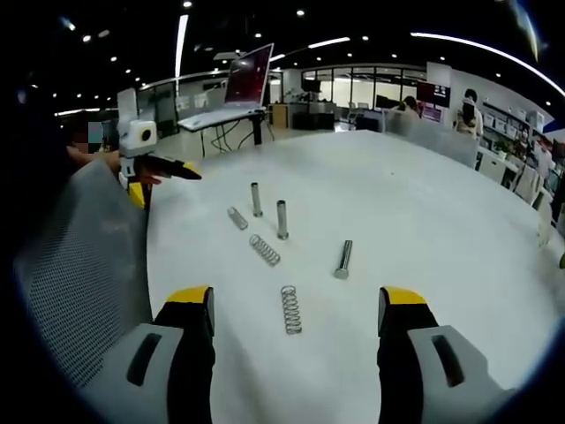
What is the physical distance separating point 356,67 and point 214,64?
4.263 metres

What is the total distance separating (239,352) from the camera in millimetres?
131

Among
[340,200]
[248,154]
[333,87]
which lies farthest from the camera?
[333,87]

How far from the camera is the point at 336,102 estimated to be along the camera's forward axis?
516.6 centimetres

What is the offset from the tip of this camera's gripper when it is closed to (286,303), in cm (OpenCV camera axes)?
(-0.8, 3.8, 5.4)

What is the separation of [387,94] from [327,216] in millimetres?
5738

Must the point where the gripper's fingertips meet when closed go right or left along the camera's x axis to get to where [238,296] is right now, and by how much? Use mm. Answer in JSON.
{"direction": "left", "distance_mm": 61}

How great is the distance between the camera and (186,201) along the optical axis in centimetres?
36.2

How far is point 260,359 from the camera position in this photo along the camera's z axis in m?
0.126

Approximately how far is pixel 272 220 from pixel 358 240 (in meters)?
0.139

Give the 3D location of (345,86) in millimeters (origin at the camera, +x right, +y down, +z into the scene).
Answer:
(1747, -3835, 4788)

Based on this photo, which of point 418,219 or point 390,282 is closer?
point 390,282

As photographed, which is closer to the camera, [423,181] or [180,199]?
[180,199]

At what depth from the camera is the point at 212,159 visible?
60.3 centimetres

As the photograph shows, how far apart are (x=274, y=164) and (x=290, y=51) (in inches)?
231.43

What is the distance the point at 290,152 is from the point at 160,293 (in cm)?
56.0

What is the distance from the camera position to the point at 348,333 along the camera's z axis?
5.73 inches

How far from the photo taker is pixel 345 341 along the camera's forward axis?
13.8 cm

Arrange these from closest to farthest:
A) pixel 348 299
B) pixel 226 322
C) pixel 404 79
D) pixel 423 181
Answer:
pixel 226 322, pixel 348 299, pixel 423 181, pixel 404 79

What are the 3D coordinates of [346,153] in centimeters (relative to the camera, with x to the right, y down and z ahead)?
(19.7, -19.2, 61.2)

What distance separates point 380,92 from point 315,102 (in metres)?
2.014

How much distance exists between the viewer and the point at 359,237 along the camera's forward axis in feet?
0.861

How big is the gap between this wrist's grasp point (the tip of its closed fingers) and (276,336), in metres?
0.065

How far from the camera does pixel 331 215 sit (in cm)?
30.9

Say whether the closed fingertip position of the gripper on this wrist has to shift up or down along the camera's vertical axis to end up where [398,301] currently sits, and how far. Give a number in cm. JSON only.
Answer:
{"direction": "up", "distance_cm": 2.0}

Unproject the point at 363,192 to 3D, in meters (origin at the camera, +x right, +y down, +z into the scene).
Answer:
(0.156, -0.035, 0.376)

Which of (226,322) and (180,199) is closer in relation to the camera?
(226,322)
